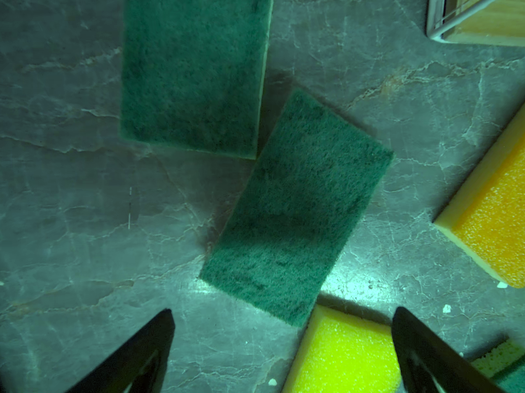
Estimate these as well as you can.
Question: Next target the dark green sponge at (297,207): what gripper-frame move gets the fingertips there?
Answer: right 1.0 centimetres, up 2.4 centimetres, forward 5.0 centimetres

